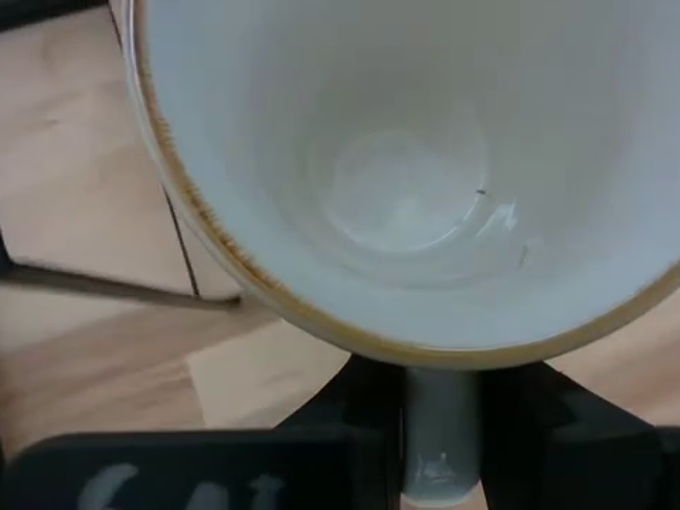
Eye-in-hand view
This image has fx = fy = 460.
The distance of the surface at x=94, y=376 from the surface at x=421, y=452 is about 23.6 centimetres.
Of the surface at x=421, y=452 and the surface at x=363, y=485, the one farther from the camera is the surface at x=421, y=452.
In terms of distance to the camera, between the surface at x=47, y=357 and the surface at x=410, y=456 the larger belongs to the surface at x=47, y=357.
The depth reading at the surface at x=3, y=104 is 28.7 centimetres.
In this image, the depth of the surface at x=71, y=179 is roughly 27.8 centimetres.
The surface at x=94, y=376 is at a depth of 26.4 centimetres.
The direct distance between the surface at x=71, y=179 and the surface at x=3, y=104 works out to 6.1 centimetres.
